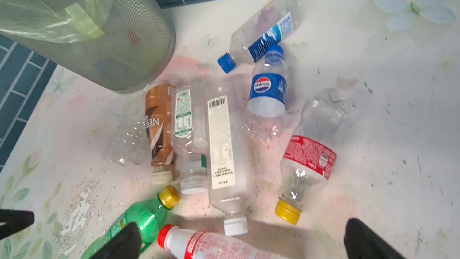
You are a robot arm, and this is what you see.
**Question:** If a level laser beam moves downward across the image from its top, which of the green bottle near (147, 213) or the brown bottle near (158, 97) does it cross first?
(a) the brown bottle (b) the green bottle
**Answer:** a

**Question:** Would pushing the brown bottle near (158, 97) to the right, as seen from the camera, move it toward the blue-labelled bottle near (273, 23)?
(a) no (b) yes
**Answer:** b

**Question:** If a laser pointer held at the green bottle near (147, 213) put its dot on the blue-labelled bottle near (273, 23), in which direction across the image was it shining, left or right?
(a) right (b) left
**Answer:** a

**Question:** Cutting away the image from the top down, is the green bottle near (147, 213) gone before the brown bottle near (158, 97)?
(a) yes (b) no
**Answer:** b

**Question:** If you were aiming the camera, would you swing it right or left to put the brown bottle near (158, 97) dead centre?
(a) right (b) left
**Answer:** b

